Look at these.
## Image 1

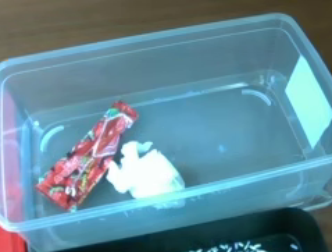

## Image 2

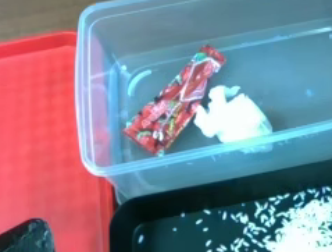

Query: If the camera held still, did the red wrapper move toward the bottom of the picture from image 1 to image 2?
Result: no
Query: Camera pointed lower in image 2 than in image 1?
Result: yes
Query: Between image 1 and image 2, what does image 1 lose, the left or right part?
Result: left
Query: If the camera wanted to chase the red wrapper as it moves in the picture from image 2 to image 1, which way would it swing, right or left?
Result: left
